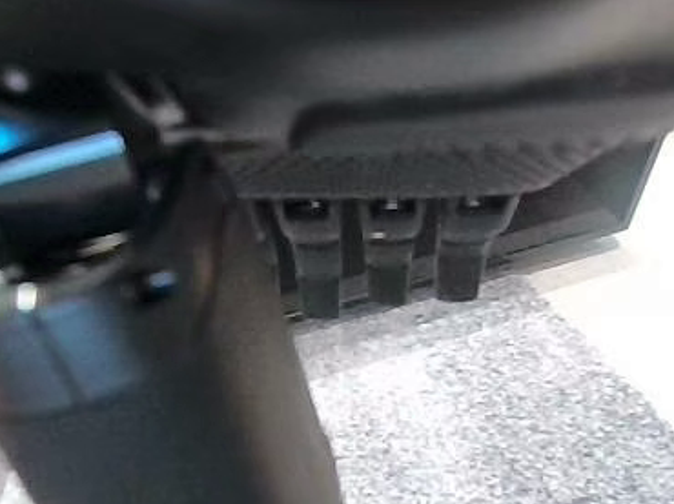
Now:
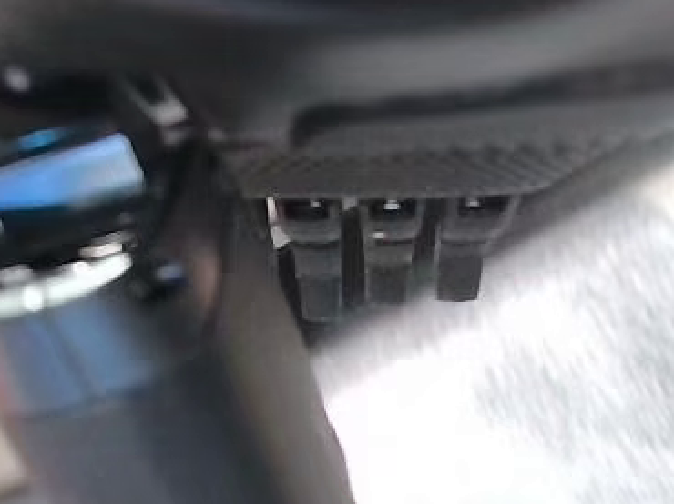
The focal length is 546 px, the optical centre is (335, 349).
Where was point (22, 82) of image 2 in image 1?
on the gripper
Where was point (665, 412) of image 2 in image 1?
out of view
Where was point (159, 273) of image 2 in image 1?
on the gripper
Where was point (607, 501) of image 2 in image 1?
out of view
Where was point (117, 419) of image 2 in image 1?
on the gripper
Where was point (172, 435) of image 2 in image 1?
on the gripper
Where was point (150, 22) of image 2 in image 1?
on the gripper
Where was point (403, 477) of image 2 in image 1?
out of view
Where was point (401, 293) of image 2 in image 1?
on the gripper
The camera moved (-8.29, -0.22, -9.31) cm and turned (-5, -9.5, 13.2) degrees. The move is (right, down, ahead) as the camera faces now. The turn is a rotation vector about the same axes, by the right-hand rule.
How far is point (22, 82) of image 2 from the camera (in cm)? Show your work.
In image 1: it moves with the camera, so can't triangulate
Estimated depth: about 5.6 cm
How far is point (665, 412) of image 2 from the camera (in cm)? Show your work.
In image 1: out of view, so can't triangulate
Estimated depth: about 52.8 cm
